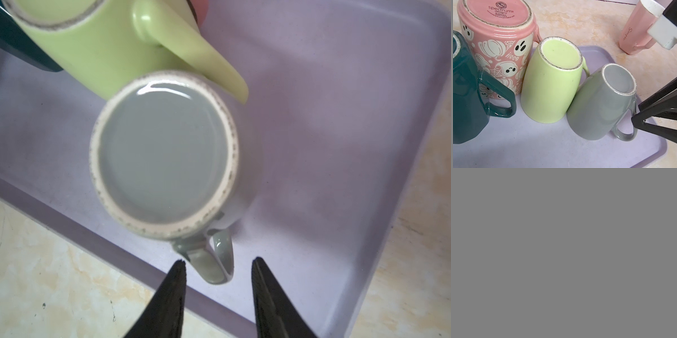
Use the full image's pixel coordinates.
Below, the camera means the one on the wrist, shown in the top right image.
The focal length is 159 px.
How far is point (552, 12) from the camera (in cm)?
43.8
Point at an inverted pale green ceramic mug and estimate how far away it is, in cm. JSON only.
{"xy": [551, 83], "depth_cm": 19.2}
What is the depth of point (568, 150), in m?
0.243
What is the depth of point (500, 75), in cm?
20.8
